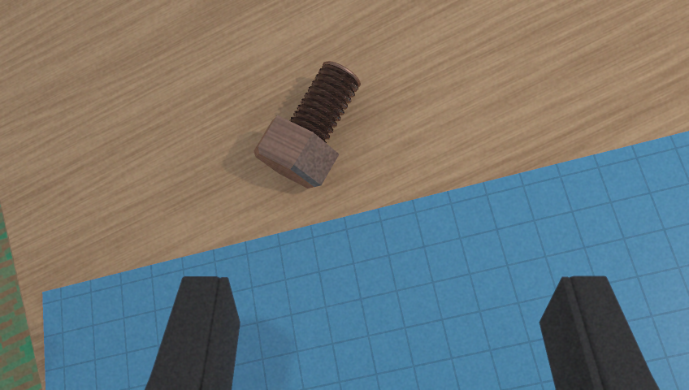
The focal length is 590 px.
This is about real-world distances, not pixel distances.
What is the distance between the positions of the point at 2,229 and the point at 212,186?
1.057m

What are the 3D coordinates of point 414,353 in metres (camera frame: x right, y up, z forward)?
(0.028, -0.064, 0.238)

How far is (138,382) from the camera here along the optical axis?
0.258m

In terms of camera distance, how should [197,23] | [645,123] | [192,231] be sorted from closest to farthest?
[645,123] → [192,231] → [197,23]

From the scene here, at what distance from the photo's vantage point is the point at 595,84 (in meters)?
0.255

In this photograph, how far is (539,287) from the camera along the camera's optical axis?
0.772 feet

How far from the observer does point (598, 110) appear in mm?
252

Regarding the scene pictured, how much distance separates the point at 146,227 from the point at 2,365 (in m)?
0.987

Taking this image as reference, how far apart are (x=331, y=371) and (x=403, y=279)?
0.159ft

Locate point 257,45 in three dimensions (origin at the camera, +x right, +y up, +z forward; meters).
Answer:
(-0.044, 0.075, 0.295)

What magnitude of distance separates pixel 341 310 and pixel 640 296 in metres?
0.118

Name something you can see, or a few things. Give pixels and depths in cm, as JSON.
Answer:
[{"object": "bolt", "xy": [309, 129], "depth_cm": 25.1}]

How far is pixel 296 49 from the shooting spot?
11.42 inches

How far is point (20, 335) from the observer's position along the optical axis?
1073 millimetres

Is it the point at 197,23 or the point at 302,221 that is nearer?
the point at 302,221

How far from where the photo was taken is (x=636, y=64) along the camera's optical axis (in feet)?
0.833

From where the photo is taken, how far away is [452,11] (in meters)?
0.279

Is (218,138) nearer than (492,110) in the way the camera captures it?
No
